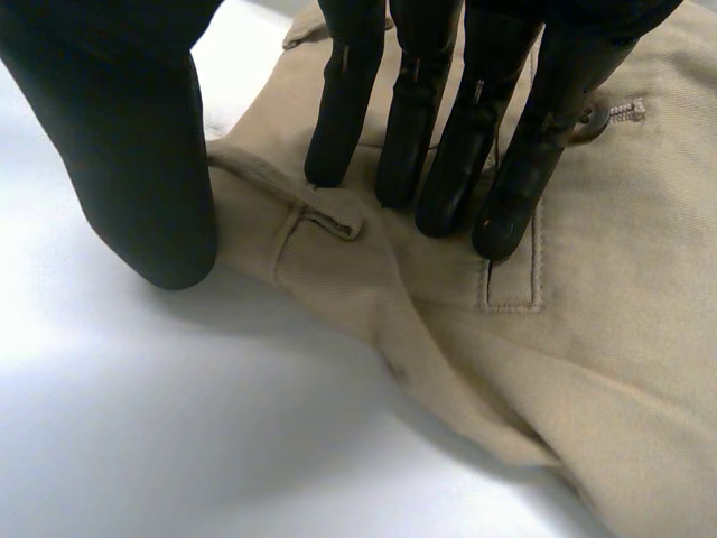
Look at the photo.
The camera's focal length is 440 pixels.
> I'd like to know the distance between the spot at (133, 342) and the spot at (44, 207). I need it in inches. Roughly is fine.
4 inches.
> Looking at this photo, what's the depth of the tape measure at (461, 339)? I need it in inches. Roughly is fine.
Not visible.
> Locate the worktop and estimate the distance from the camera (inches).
(134, 426), 8 inches
